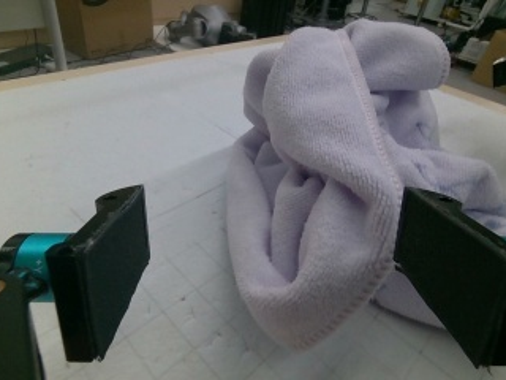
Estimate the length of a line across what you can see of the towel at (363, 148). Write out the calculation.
Real span ≈ 14.1 cm
Edge pixels: (343, 31), (390, 304)
Span in pixels = √((390 − 343)² + (304 − 31)²) = 277 px
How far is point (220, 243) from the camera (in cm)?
20.2
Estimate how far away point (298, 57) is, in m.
0.16
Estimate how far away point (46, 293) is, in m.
0.07
